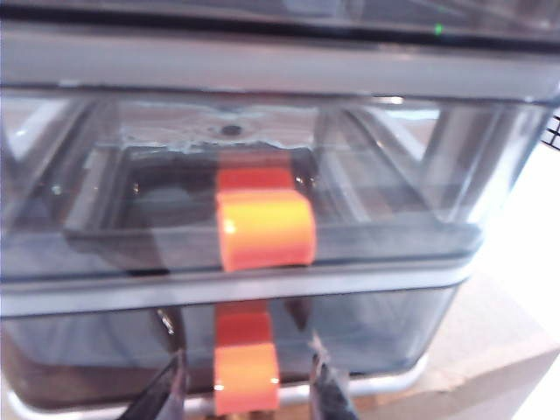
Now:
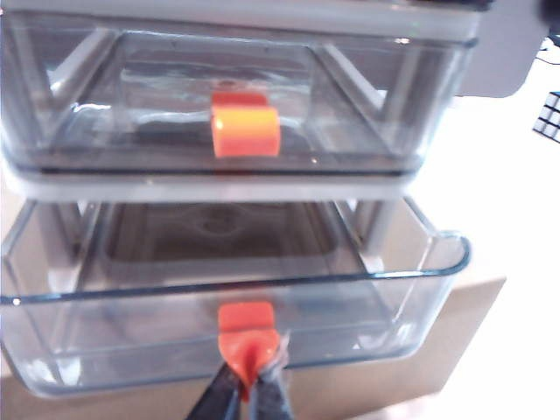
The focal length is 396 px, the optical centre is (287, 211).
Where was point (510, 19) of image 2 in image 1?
hidden
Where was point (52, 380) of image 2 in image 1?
out of view
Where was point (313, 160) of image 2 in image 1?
[347, 247]
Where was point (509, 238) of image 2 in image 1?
[535, 269]
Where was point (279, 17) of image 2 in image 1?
[310, 81]
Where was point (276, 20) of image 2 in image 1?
[307, 86]
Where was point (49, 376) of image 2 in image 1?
out of view
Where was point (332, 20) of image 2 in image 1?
[382, 82]
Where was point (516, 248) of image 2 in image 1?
[544, 280]
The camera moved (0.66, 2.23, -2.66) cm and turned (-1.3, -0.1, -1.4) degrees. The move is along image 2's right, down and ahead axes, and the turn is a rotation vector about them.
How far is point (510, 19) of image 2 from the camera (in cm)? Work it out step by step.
Match in image 1: hidden, so can't triangulate
Depth by eye ≈ 56.8 cm
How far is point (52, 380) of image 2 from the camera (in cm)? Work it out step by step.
Match in image 1: out of view, so can't triangulate
Depth by eye ≈ 11.2 cm
